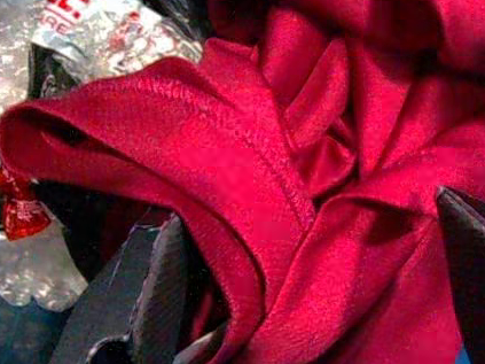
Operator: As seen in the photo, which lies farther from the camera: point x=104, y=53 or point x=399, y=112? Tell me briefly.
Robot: Out of point x=104, y=53 and point x=399, y=112, the one further from the camera is point x=104, y=53.
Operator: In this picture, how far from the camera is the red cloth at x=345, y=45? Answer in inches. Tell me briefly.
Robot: The red cloth at x=345, y=45 appears at a camera distance of 6.0 in.
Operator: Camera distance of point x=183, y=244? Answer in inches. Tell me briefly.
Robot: The range from the camera to point x=183, y=244 is 3.9 in.
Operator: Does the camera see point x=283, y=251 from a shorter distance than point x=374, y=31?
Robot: Yes
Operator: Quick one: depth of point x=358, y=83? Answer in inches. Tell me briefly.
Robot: Seen from the camera, point x=358, y=83 lies at a depth of 5.7 in.
